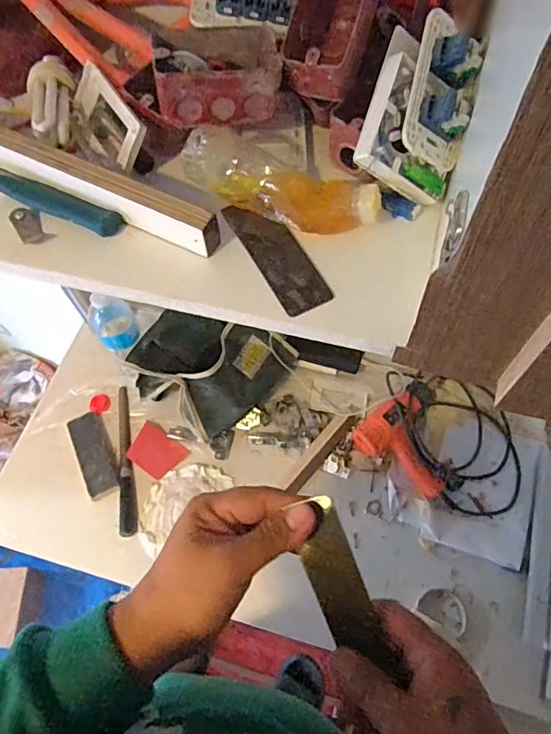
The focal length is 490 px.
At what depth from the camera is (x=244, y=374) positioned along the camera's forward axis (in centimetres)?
97.2

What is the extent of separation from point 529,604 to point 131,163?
87.2cm

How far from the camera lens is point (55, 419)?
3.331 ft

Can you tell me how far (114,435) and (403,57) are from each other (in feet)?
2.729

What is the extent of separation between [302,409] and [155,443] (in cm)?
30.4

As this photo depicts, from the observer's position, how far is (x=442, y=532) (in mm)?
897

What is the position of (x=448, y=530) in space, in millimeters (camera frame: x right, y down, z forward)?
(316, 298, 902)

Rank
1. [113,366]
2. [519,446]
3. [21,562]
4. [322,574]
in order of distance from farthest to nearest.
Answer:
[21,562] > [113,366] > [519,446] > [322,574]

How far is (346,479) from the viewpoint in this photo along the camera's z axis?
3.114ft

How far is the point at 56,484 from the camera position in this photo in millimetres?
955

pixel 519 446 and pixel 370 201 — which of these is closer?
pixel 370 201

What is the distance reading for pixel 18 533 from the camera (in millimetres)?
910

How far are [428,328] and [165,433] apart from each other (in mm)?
756

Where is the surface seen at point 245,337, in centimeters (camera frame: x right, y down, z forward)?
(-5.7, -5.6, 94.9)

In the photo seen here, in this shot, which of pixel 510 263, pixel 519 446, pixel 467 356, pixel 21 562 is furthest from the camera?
pixel 21 562

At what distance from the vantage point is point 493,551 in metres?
0.879

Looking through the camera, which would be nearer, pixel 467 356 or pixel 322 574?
pixel 322 574

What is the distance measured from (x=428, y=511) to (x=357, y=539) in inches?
5.47

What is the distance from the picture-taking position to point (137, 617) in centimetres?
28.9

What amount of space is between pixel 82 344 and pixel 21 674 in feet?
2.998

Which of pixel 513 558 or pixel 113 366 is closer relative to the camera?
pixel 513 558

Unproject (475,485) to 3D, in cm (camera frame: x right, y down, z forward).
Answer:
(37.8, 22.4, 93.6)

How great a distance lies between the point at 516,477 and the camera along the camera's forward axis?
0.937 metres
